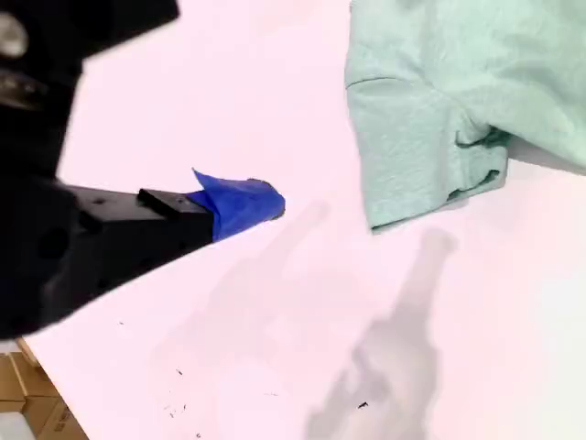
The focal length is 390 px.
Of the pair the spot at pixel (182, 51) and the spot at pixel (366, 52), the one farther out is the spot at pixel (182, 51).
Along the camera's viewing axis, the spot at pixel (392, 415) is 0.166 m out.
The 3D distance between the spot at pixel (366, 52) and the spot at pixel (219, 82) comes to 0.135 m.
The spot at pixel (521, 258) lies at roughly 0.148 m from the camera.
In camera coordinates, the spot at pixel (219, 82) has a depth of 0.298 m.
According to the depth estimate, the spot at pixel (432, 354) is 0.161 m from the camera.
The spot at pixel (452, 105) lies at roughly 0.173 m from the camera.
